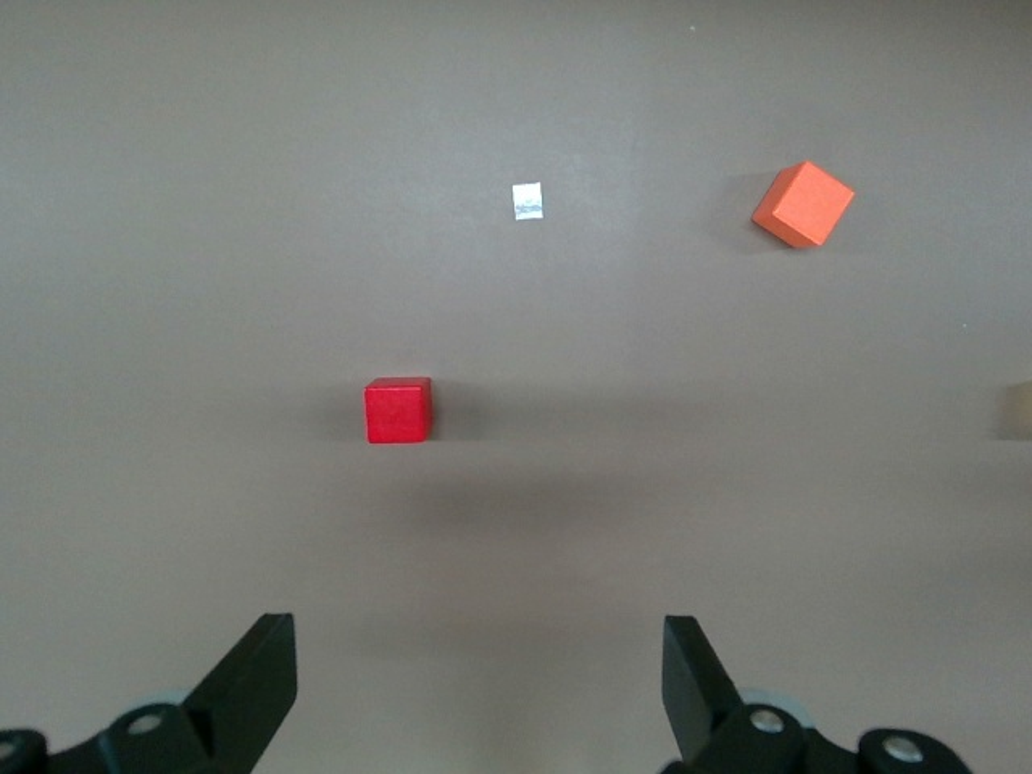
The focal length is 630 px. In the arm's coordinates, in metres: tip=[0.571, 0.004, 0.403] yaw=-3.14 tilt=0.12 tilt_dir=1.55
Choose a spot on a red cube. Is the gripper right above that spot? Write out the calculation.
Red cube: pixel (399, 413)
Spot straight below the gripper: (510, 368)
Offset right in the image ~ -0.093 m
Offset up in the image ~ -0.028 m
Image right, in the arm's axes = (cos(yaw), sin(yaw)) = (cos(-3.14), sin(-3.14)) = (-1.000, -0.002)
Image up, in the arm's axes = (-sin(yaw), cos(yaw)) = (0.002, -1.000)
Move = offset right * image right + offset up * image up = -0.093 * (-1.000, -0.002) + (-0.028) * (0.002, -1.000) = (0.093, 0.028) m
Target = tip + move = (0.571, 0.004) + (0.093, 0.028) = (0.664, 0.032) m
Length of the move = sqrt(0.093**2 + 0.028**2) = 0.097 m
Lined up (within 0.02 m)? 0.097 >= 0.02, so no
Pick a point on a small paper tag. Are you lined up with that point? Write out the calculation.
Small paper tag: pixel (526, 203)
Spot straight below the gripper: (510, 368)
Offset right in the image ~ 0.016 m
Offset up in the image ~ 0.144 m
Image right, in the arm's axes = (cos(yaw), sin(yaw)) = (cos(-3.14), sin(-3.14)) = (-1.000, -0.002)
Image up, in the arm's axes = (-sin(yaw), cos(yaw)) = (0.002, -1.000)
Move = offset right * image right + offset up * image up = 0.016 * (-1.000, -0.002) + 0.144 * (0.002, -1.000) = (-0.016, -0.144) m
Target = tip + move = (0.571, 0.004) + (-0.016, -0.144) = (0.555, -0.140) m
Length of the move = sqrt((-0.016)**2 + (-0.144)**2) = 0.145 m
Lined up (within 0.02 m)? 0.145 >= 0.02, so no
